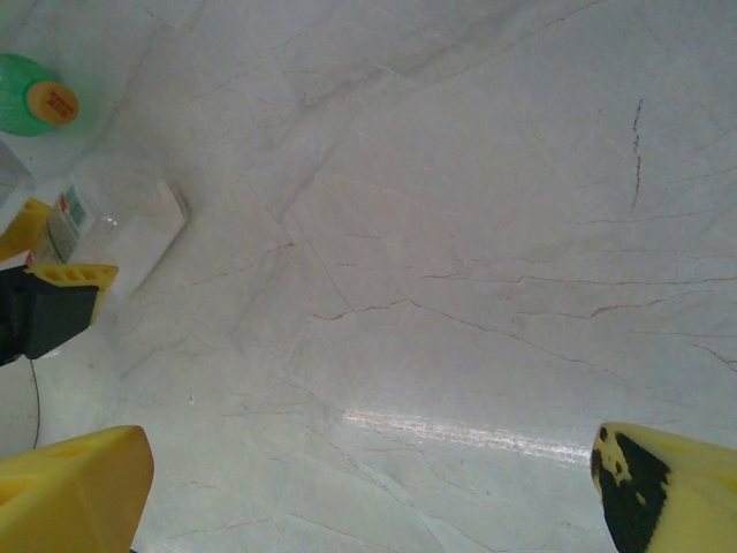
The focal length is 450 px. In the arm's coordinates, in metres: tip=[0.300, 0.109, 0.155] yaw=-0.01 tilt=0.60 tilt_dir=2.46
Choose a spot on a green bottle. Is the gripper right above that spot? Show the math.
Green bottle: pixel (37, 104)
Where the gripper would land: (510, 324)
Gap right in the picture: about -0.329 m
Gap up in the picture: about 0.144 m
Picture right, in the arm's axes = (cos(yaw), sin(yaw)) = (cos(-0.01), sin(-0.01)) = (1.000, -0.010)
Picture up, in the arm's axes = (-sin(yaw), cos(yaw)) = (0.010, 1.000)
Move = gap right * picture right + gap up * picture up = -0.329 * (1.000, -0.010) + 0.144 * (0.010, 1.000) = (-0.328, 0.147) m
Target = tip + move = (0.300, 0.109) + (-0.328, 0.147) = (-0.028, 0.256) m
Distance to move = sqrt((-0.328)^2 + 0.147^2) = 0.359 m
Lined up (within 0.02 m)? 0.359 >= 0.02, so no
